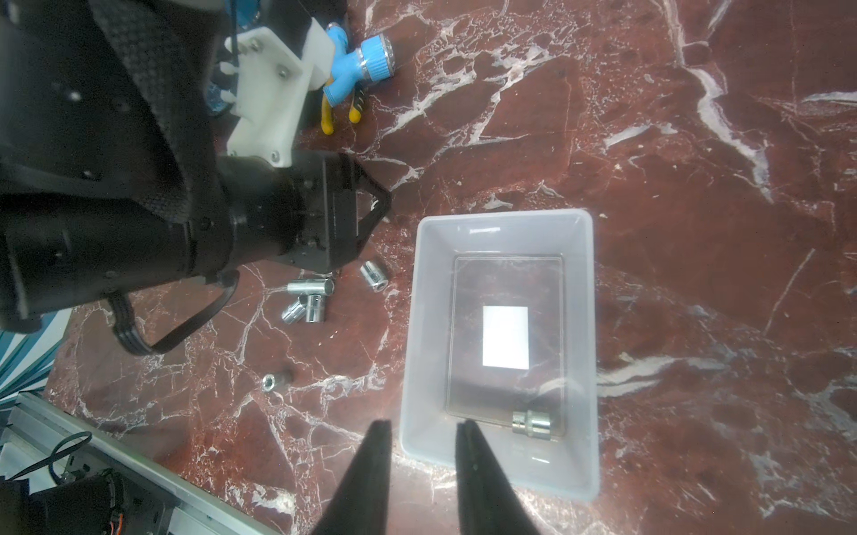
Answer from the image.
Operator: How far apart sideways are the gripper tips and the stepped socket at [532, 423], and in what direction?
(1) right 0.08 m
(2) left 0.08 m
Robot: 1
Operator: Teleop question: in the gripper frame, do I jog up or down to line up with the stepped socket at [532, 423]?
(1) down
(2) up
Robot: 1
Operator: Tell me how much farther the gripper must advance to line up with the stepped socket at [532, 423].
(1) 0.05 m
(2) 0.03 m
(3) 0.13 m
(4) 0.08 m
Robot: 4
